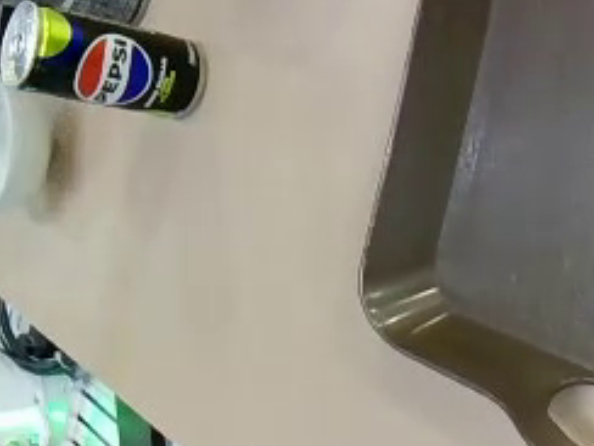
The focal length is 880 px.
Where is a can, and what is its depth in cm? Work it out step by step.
Location: (91, 62)
Edges: (2, 40), (204, 87)
Size in the image = √((204 − 2)² + (87 − 40)²) = 207 px
Real size ≈ 12.5 cm
Distance from the camera = focal length × real size / size in the image = 880 × 12.5 / 207 = 53.1 cm
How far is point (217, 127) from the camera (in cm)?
51.8
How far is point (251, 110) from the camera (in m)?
0.489
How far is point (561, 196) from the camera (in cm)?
31.7
